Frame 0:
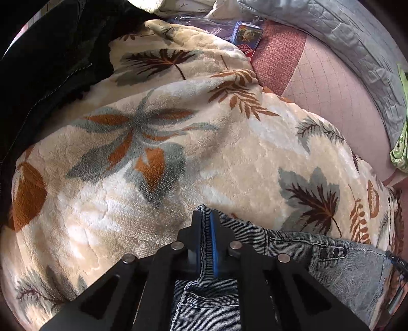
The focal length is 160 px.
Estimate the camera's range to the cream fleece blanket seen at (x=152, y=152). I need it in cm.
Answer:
13.8 cm
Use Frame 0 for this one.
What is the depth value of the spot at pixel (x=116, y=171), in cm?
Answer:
13.1 cm
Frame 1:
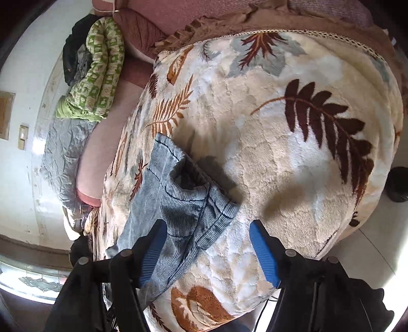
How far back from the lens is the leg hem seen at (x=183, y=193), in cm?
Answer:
15.1 cm
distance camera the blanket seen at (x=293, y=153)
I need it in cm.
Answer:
11.6 cm
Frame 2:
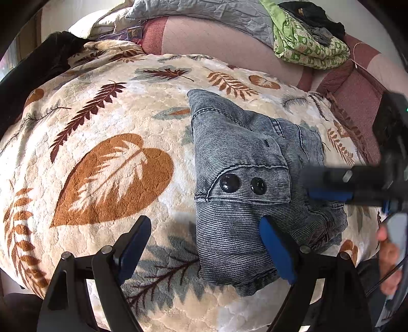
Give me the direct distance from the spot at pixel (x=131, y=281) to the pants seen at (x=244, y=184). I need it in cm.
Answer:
12.7 cm
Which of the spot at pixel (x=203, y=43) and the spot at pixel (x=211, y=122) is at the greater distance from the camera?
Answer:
the spot at pixel (x=203, y=43)
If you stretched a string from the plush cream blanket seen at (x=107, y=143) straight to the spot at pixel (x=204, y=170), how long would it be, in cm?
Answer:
14.1 cm
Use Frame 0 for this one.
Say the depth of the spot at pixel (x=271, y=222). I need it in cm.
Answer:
15.2 cm
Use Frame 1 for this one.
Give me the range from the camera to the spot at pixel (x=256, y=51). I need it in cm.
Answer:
15.8 cm
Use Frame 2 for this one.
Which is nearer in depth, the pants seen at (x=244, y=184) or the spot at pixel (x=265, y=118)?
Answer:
the pants seen at (x=244, y=184)
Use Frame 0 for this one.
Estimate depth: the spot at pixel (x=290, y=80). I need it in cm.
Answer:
26.6 cm
